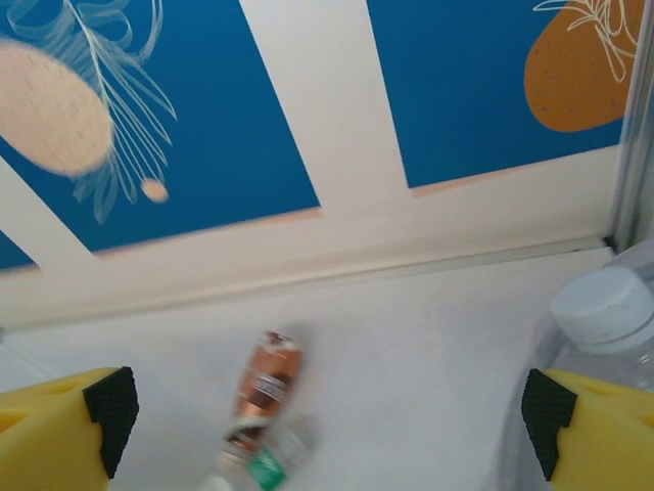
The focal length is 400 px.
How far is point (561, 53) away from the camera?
1.346 ft

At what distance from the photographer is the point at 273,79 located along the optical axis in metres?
0.455

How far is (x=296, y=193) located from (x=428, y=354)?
0.272 metres

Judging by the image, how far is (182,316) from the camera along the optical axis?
68.7 cm

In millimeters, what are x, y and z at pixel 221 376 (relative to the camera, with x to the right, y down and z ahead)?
(-146, 185, 565)

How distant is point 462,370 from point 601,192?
0.297 metres

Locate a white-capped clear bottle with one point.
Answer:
[603,307]

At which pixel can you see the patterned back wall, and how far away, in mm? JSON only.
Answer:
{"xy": [307, 113], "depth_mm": 479}

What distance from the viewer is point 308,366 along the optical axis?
53.3 cm

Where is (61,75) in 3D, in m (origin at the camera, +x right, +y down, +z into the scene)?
(-0.313, -0.203, 0.473)

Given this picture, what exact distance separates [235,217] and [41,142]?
27.7 centimetres

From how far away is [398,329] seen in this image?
0.531 m

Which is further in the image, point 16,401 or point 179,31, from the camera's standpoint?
point 179,31

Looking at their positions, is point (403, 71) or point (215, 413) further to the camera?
point (215, 413)

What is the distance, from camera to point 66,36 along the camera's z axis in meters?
0.443

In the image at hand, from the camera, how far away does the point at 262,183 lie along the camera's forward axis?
0.552 meters

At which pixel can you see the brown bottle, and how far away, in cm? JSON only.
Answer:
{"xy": [266, 389], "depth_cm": 46.9}

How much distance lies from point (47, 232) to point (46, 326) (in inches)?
10.01

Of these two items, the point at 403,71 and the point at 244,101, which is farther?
the point at 244,101

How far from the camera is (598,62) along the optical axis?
1.356 feet
